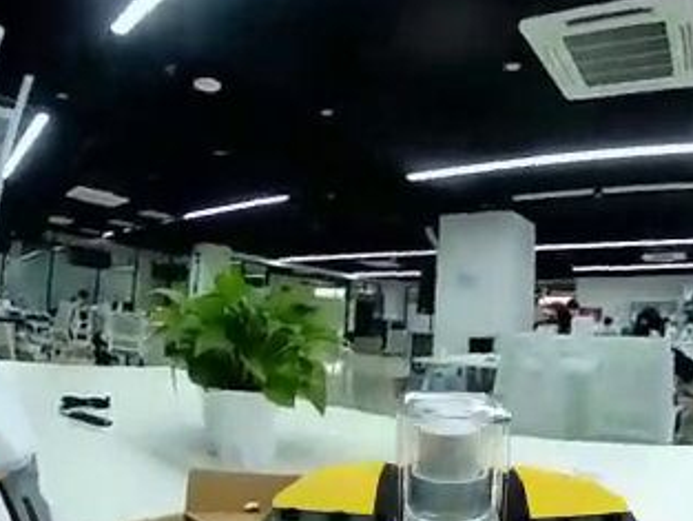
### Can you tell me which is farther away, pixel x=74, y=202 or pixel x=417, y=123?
pixel x=74, y=202

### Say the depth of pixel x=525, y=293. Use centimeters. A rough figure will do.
about 474 cm

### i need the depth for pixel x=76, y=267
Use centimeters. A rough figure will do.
about 507 cm

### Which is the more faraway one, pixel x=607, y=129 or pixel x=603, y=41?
pixel x=607, y=129

